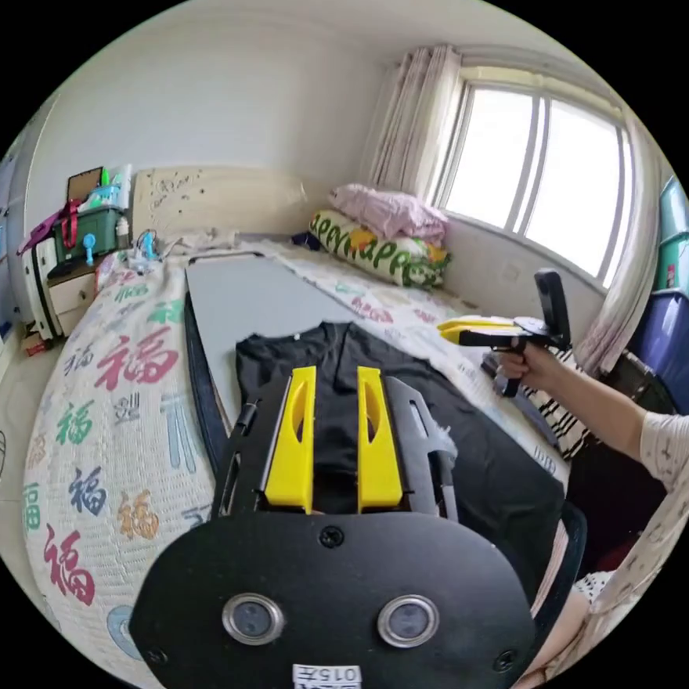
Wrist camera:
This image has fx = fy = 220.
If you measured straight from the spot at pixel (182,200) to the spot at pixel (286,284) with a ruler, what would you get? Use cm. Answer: 188.7 cm
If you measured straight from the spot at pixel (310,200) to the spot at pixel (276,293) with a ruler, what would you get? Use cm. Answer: 216.6 cm
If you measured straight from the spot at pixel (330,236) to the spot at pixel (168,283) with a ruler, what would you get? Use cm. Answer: 161.6 cm
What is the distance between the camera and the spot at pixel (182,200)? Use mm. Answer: 1632 mm
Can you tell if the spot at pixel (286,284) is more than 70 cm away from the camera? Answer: yes
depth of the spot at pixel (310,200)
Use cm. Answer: 246.6 cm
